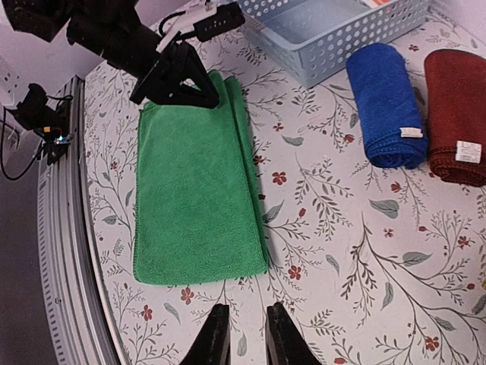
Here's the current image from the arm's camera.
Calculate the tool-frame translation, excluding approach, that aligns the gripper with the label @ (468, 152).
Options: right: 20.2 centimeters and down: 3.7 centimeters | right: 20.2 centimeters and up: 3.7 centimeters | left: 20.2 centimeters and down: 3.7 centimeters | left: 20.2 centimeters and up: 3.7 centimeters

right: 20.2 centimeters and up: 3.7 centimeters

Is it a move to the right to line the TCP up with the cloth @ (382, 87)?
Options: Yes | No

Yes

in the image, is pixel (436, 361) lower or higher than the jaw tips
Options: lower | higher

lower

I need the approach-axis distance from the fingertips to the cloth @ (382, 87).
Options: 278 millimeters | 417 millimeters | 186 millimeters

186 millimeters

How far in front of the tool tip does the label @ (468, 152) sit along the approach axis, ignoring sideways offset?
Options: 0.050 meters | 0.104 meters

0.104 meters

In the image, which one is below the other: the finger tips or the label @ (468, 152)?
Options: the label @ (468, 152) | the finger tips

the finger tips

